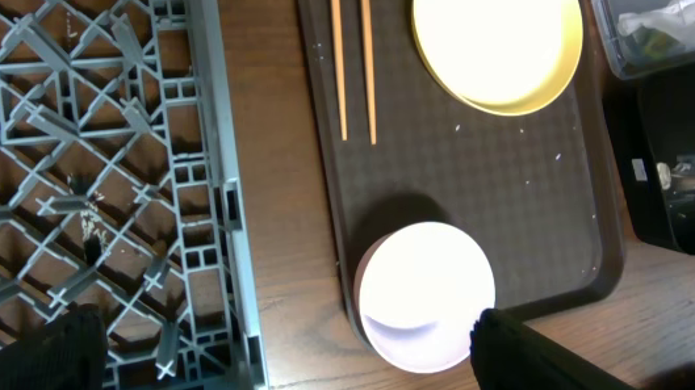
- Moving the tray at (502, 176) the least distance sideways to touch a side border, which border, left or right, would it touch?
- right
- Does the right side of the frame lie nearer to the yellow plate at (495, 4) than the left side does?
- yes
